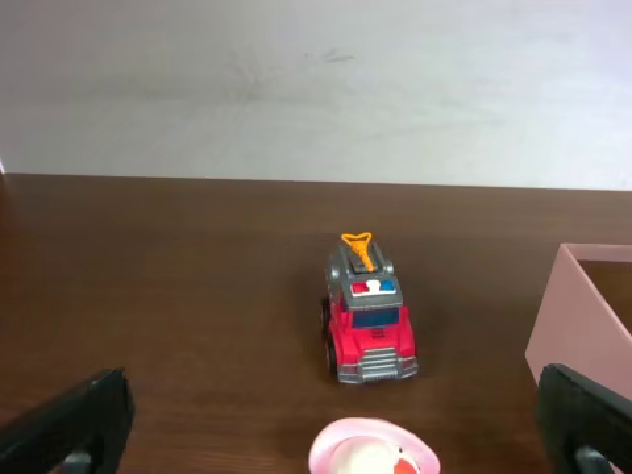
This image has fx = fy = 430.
Q1. How should I move, left or right, to get my gripper in line with the red fire truck?
[a] right
[b] left
A1. [a]

Q2. How far ahead along the tool axis is the red fire truck from the TCP?
[a] 14.5 inches
[b] 6.7 inches
A2. [b]

